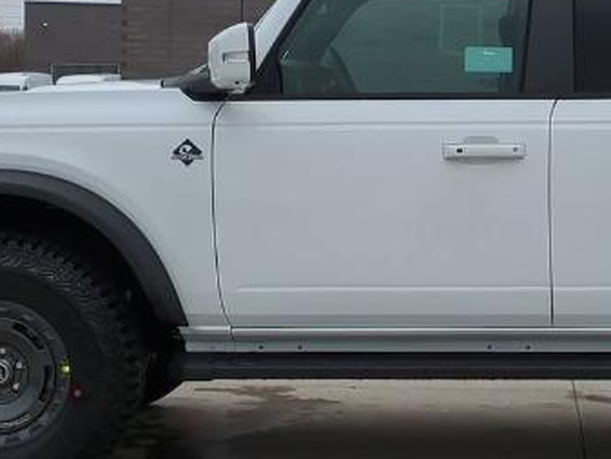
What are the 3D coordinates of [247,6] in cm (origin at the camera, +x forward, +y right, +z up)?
(1934, -76, 296)

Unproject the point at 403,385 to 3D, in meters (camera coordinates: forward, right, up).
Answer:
(7.67, 0.52, -0.83)

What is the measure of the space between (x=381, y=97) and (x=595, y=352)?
1.21 metres

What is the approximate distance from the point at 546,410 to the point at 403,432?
85 cm

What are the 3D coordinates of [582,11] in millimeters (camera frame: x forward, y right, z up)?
(5220, 1016, 800)

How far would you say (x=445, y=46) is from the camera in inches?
207

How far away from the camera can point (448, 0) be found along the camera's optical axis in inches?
209

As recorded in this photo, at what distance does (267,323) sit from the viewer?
17.3ft

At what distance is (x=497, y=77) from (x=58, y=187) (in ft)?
5.29

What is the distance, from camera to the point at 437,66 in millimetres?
5242

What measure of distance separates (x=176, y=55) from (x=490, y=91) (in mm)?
14366

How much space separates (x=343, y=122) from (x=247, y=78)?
374mm

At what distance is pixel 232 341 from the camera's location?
5329mm

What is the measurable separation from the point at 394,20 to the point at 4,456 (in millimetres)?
2098

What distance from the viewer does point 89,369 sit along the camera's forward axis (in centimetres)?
526

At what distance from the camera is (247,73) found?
5.07 metres

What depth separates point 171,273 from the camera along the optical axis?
5261mm

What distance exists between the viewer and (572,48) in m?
5.18
